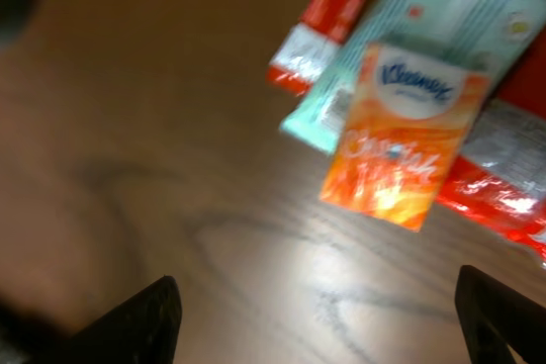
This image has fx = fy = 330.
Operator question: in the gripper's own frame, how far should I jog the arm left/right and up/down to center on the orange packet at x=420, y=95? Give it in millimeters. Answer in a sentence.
The in-plane displacement from the gripper axis to the orange packet at x=420, y=95 amounts to 44 mm to the right and 48 mm up.

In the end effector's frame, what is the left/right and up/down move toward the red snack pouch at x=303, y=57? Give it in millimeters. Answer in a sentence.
The in-plane displacement from the gripper axis to the red snack pouch at x=303, y=57 amounts to 4 mm to the left and 58 mm up.

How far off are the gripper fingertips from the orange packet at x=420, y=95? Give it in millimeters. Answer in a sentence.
The orange packet at x=420, y=95 sits 90 mm from the gripper's fingertips.

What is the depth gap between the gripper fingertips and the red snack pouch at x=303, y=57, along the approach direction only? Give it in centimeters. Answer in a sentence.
The along-axis distance from the fingertips to the red snack pouch at x=303, y=57 works out to 12.1 cm.

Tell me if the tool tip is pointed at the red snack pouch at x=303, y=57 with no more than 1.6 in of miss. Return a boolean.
false

